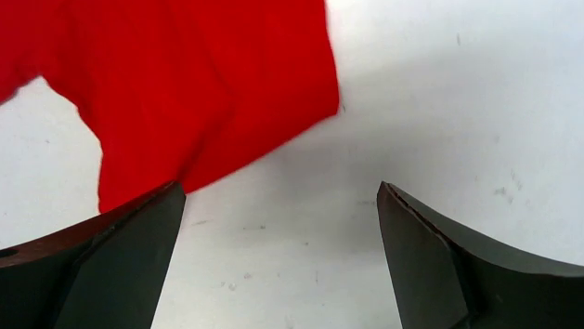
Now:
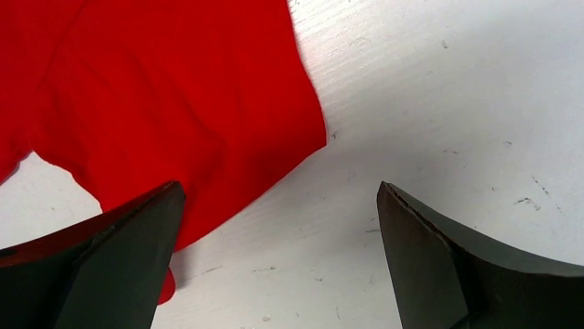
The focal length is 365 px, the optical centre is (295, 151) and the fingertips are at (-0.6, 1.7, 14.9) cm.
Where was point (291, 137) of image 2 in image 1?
[304, 102]
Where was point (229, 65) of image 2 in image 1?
[257, 23]
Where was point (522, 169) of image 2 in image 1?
[503, 164]
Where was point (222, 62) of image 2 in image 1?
[251, 20]
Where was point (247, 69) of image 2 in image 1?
[274, 30]
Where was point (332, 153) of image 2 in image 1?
[339, 124]
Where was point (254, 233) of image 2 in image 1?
[249, 192]
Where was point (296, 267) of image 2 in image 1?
[285, 229]
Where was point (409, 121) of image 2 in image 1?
[414, 105]
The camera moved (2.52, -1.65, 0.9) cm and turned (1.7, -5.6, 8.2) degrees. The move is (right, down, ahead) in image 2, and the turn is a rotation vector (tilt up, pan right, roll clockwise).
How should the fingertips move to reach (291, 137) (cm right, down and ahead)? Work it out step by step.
Same point in image 1: (304, 102)
Lens distortion: small
Corrected for the turn = (304, 102) rotated by (-1.7, 5.6, -8.2) degrees = (333, 109)
Shift in x = 333 - 291 = 42 px
Pixels from centre = 333 - 295 = 38 px
Depth = (focal length × move right - pixels from centre × move ahead) / shift = (365 × 2.52 - 38 × 0.9) / 42 = (919.8 - 34.2) / 42 = 885.6 / 42 = 21.1 cm
Right of the camera = (x - centre x) × depth / focal length = (291 - 295) × 21.1 / 365 = -0.2 cm
Down from the camera = (y - centre y) × depth / focal length = (137 - 151) × 21.1 / 365 = -0.8 cm
Offset = (right, down, depth) - fingertips = (-0.2, -0.8, 21.1) - (-0.6, 1.7, 14.9) = (0.4, -2.5, 6.2) cm
Between the fingers? no
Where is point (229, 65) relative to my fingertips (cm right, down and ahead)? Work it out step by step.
Same point in image 1: (257, 23)
Lens distortion: small
Corrected for the turn = (257, 23) rotated by (-1.7, 5.6, -8.2) degrees = (276, 40)
Shift in x = 276 - 229 = 47 px
Pixels from centre = 276 - 295 = -19 px
Depth = (focal length × move right - pixels from centre × move ahead) / shift = (365 × 2.52 - (-19) × 0.9) / 47 = (919.8 - (-17.1)) / 47 = 936.9 / 47 = 19.9 cm
Right of the camera = (x - centre x) × depth / focal length = (229 - 295) × 19.9 / 365 = -3.6 cm
Down from the camera = (y - centre y) × depth / focal length = (65 - 151) × 19.9 / 365 = -4.7 cm
Offset = (right, down, depth) - fingertips = (-3.6, -4.7, 19.9) - (-0.6, 1.7, 14.9) = (-3.0, -6.4, 5.0) cm
Between the fingers? no
